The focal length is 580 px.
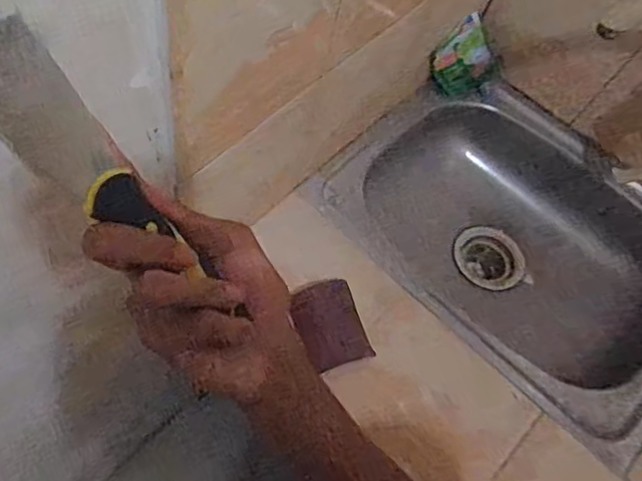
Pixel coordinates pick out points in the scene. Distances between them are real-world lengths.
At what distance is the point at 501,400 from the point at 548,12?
523mm

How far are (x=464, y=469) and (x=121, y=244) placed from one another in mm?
536

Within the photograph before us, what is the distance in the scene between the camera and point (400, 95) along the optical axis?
0.957m

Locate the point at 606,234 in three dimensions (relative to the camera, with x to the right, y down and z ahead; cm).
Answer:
(39.7, -1.3, 91.8)

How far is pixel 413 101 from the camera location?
0.963 metres

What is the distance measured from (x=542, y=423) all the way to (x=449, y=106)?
486 millimetres

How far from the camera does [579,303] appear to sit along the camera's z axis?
936mm

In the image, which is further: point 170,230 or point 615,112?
point 615,112

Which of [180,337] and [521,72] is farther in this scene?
[521,72]

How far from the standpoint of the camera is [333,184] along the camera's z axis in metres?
0.815

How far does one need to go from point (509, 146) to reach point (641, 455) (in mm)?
449

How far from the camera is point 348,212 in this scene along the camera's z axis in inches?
31.89

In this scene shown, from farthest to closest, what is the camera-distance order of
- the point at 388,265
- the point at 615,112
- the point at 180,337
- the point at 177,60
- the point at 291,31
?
the point at 615,112, the point at 388,265, the point at 291,31, the point at 177,60, the point at 180,337

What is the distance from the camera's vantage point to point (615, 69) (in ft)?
2.763

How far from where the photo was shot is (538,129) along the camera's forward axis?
0.934 meters

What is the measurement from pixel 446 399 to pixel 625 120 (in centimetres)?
48.2

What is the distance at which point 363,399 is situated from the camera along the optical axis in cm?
69.9

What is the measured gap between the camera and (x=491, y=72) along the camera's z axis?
936 mm

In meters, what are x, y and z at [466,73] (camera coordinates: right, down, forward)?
(0.216, -0.261, 0.931)

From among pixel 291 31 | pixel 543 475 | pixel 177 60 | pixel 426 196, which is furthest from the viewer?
pixel 426 196

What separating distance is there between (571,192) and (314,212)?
15.53 inches

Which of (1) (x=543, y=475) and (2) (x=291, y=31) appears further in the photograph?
(1) (x=543, y=475)

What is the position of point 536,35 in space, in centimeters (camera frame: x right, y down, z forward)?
(29.9, -29.6, 87.6)
